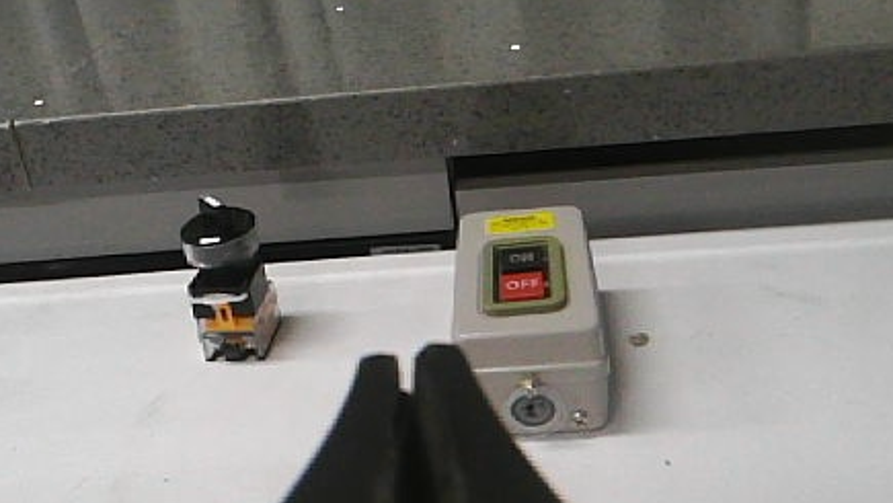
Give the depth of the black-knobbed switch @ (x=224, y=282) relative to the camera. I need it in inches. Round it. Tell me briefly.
Looking through the camera, the black-knobbed switch @ (x=224, y=282) is about 18 in away.
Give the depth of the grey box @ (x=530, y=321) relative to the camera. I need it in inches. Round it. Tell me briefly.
Looking through the camera, the grey box @ (x=530, y=321) is about 15 in away.
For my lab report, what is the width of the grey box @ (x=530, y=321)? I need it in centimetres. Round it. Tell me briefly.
The grey box @ (x=530, y=321) is roughly 6 cm across.
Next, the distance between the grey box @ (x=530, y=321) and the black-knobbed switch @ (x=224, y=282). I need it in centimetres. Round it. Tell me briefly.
From the grey box @ (x=530, y=321) to the black-knobbed switch @ (x=224, y=282) it is 15 cm.
